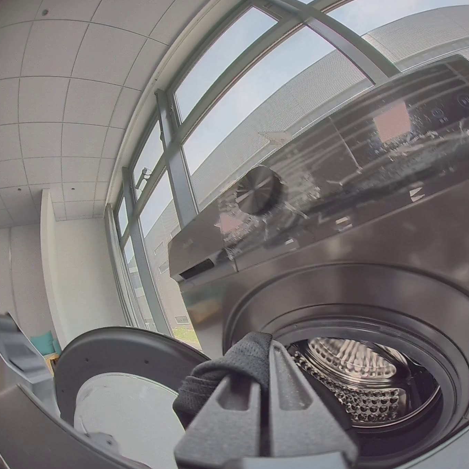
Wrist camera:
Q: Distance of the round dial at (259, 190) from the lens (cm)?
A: About 19.7 cm
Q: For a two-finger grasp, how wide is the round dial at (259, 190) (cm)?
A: About 6.1 cm
